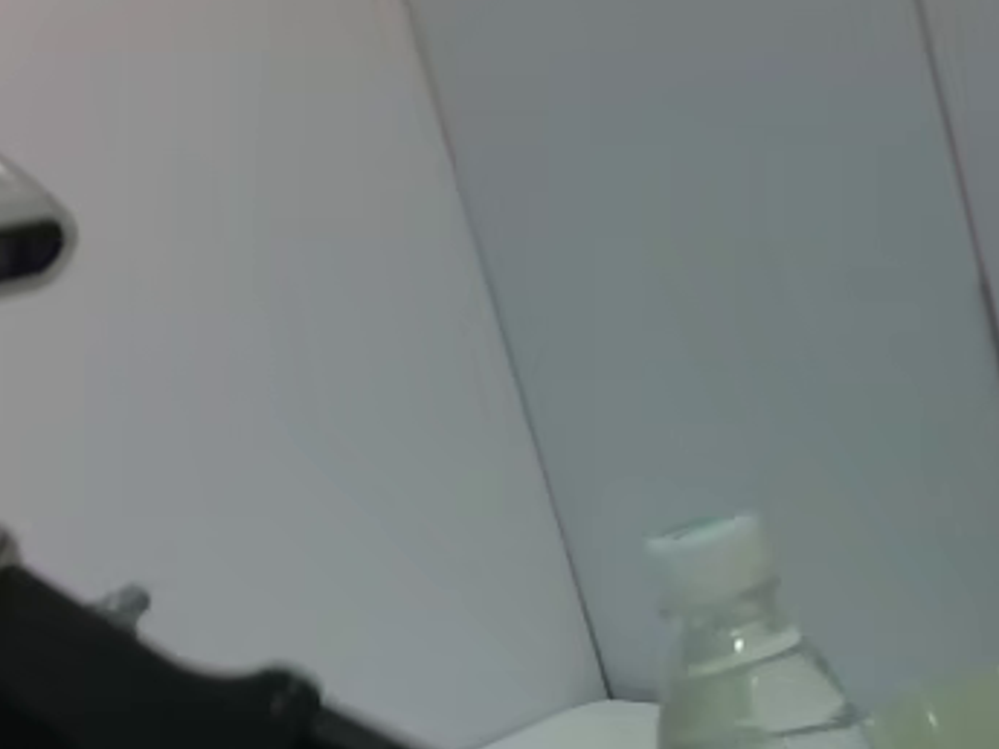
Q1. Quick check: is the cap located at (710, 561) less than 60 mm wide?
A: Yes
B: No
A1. A

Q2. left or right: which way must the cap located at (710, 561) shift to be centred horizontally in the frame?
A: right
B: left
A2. B

